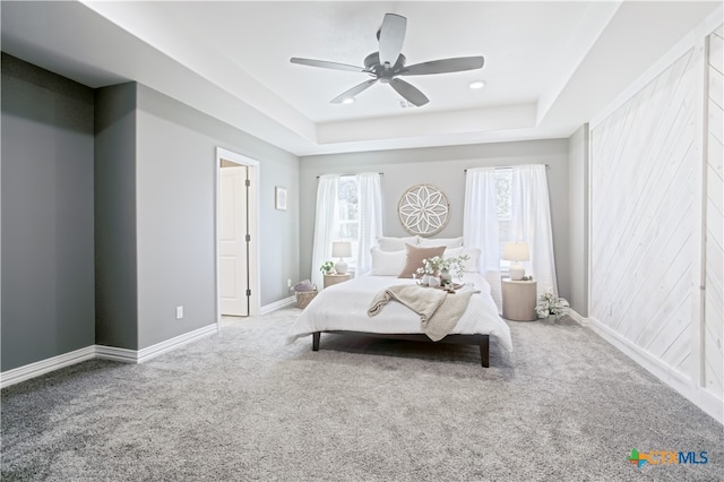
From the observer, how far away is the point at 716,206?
2193mm

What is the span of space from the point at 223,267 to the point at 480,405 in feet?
13.0

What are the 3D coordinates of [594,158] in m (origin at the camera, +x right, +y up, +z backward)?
(2.69, 0.95, -4.17)

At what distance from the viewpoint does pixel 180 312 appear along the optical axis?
3648mm

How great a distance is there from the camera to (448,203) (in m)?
5.47

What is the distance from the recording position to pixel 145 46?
261 centimetres

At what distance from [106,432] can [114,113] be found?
264 centimetres

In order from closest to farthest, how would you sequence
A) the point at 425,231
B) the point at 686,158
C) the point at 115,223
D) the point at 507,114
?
1. the point at 686,158
2. the point at 115,223
3. the point at 507,114
4. the point at 425,231

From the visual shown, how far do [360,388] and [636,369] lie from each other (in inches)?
89.0

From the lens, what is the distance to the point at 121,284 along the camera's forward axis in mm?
3221

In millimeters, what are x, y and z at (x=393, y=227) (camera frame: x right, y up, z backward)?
(495, 207, -5723)

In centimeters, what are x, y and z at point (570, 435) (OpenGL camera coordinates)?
(114, -106, -196)

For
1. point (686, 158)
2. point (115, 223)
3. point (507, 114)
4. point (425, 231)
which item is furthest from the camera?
point (425, 231)

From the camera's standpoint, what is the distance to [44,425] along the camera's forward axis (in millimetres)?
2094

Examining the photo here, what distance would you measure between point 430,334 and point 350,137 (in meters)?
3.34

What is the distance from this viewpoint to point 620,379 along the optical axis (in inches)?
107

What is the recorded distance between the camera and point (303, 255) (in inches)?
242

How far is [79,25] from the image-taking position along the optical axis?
232 cm

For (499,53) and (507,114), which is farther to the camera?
(507,114)

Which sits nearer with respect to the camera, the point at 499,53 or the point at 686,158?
the point at 686,158

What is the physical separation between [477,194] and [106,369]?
15.8 feet

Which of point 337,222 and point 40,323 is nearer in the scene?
point 40,323

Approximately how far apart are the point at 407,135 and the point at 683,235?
3.35 meters
